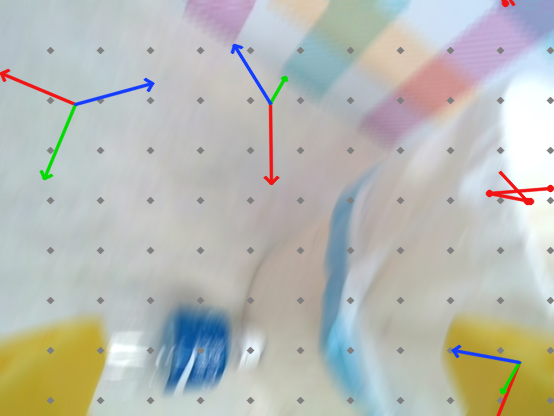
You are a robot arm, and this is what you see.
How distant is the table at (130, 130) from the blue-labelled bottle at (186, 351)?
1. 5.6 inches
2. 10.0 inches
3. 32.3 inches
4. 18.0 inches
2

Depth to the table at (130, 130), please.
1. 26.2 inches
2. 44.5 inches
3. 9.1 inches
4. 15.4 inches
4

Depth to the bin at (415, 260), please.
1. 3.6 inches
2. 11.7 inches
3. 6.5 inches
3

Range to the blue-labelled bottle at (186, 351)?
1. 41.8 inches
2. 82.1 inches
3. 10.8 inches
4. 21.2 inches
3

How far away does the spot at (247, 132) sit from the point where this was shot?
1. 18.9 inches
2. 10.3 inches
1

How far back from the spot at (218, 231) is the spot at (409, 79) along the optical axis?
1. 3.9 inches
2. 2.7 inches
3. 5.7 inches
3

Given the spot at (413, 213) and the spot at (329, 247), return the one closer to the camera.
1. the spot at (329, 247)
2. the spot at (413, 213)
2

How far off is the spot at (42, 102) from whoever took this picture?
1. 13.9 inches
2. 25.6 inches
1

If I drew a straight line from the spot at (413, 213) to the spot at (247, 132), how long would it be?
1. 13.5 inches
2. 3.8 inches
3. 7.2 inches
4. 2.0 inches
1

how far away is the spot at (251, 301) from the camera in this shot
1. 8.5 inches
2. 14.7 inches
2

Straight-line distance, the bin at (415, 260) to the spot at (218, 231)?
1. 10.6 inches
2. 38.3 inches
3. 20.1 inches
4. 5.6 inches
1

